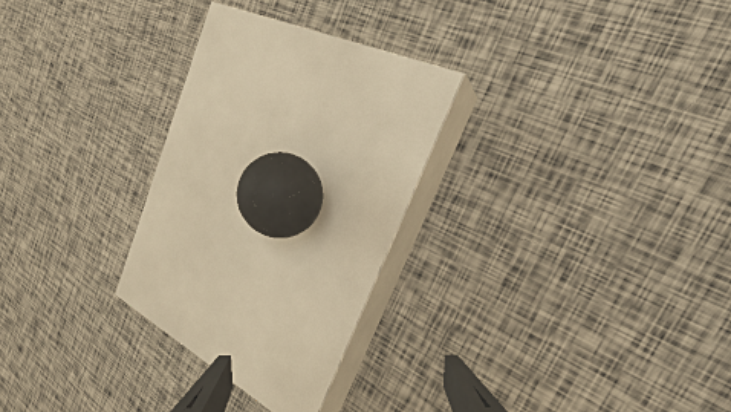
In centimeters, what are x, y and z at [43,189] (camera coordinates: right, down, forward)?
(-29.8, -1.5, 38.4)

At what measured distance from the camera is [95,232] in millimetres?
356

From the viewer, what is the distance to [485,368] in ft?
0.783

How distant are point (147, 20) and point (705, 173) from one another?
0.380m

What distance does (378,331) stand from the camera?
0.261 m

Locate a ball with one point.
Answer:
(280, 195)

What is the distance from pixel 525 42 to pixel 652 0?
56 mm

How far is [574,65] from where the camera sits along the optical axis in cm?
23.2

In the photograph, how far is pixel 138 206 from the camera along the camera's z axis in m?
0.339

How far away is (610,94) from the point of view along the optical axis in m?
0.226

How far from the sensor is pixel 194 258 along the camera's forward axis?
26.1 centimetres

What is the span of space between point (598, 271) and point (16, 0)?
1.794 feet

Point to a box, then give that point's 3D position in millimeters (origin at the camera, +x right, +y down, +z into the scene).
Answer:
(361, 233), at (-3, 15, 222)

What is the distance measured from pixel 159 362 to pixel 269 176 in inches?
8.59

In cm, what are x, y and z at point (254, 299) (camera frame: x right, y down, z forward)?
(-6.4, 5.4, 24.3)

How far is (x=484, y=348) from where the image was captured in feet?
0.786
